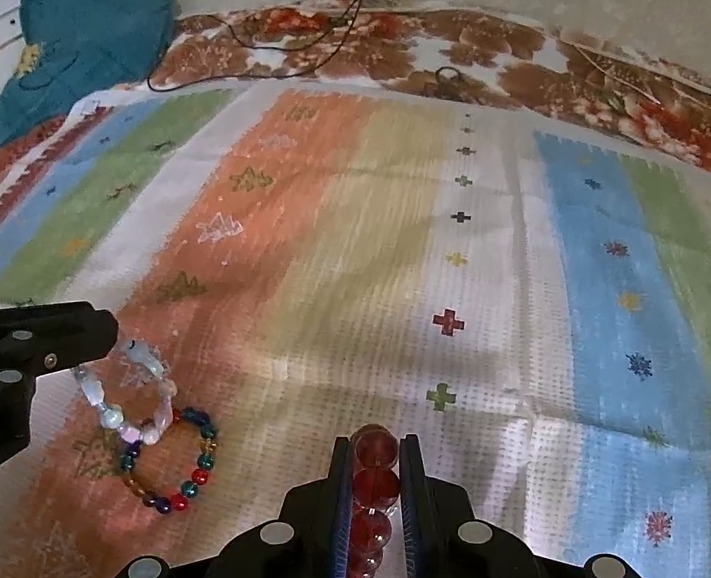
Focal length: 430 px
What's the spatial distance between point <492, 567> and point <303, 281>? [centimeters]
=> 25.0cm
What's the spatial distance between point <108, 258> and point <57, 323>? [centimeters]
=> 22.8cm
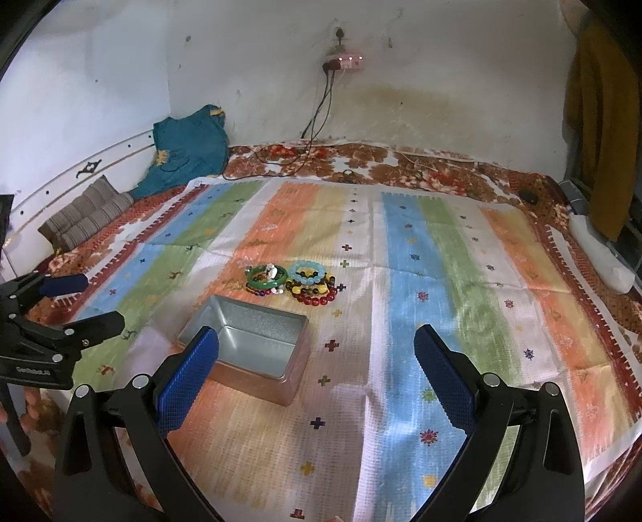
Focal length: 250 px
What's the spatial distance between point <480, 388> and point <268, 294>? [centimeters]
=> 37.1cm
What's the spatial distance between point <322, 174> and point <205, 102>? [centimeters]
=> 80.3cm
